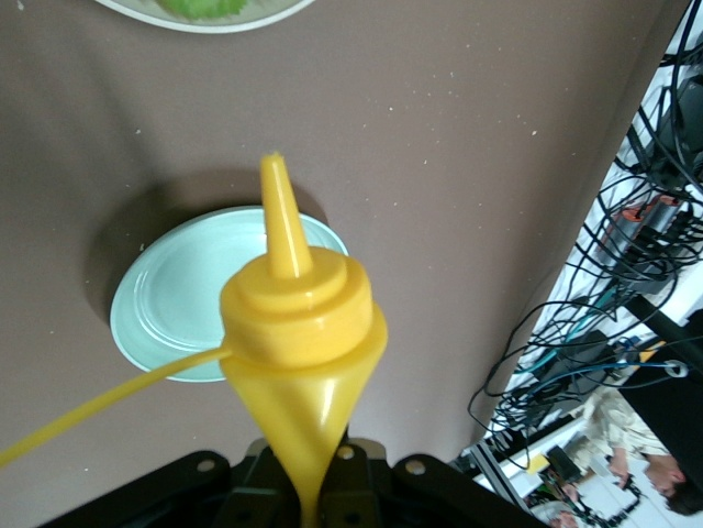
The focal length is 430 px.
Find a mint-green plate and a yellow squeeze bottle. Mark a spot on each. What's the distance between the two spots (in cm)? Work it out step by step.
Mint-green plate: at (165, 316), depth ≈ 35.6 cm
Yellow squeeze bottle: at (305, 334), depth ≈ 9.6 cm
Difference across the image ≈ 15.0 cm
Depth difference = 35.6 − 9.6 = 26.0 cm
Total distance = √(difference across the image² + depth difference²) = √(15.0² + 26.0²) = 30.0 cm
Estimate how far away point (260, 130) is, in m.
0.30
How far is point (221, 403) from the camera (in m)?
0.49
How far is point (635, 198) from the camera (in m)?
0.74
